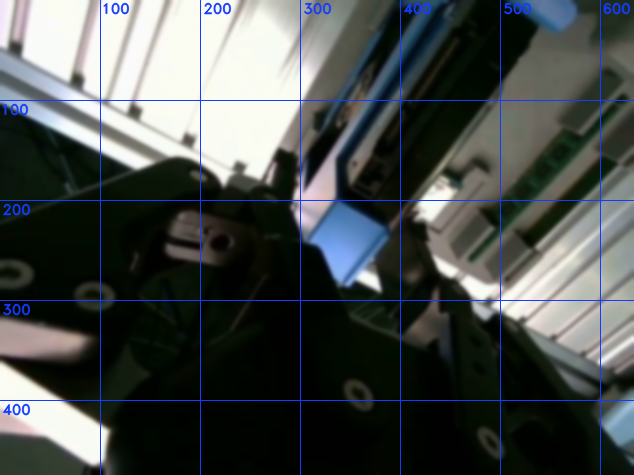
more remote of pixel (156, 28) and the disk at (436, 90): pixel (156, 28)
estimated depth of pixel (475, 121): 11.5 cm
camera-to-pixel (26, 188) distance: 117.0 cm
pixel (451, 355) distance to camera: 8.6 cm
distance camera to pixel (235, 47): 24.4 cm
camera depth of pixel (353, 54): 24.1 cm
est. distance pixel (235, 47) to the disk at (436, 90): 17.5 cm
